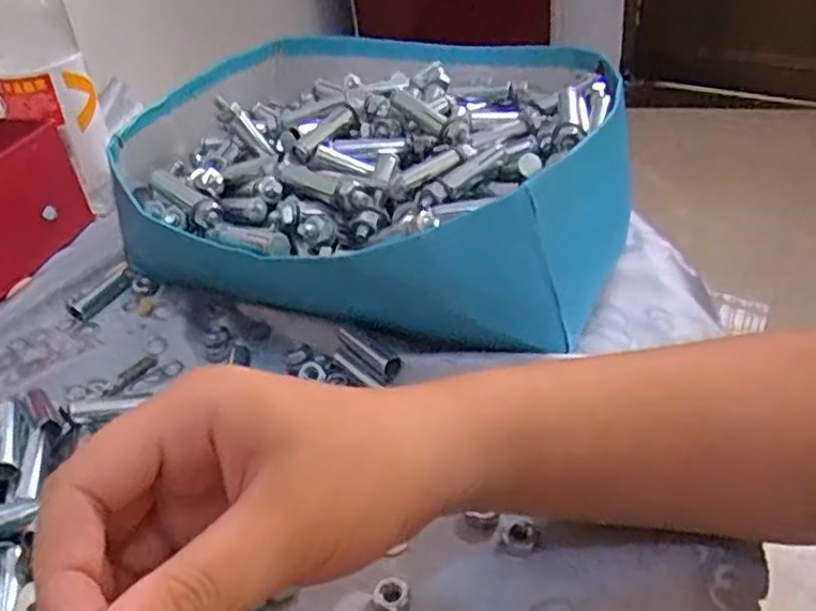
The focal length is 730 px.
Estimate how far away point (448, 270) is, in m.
0.398
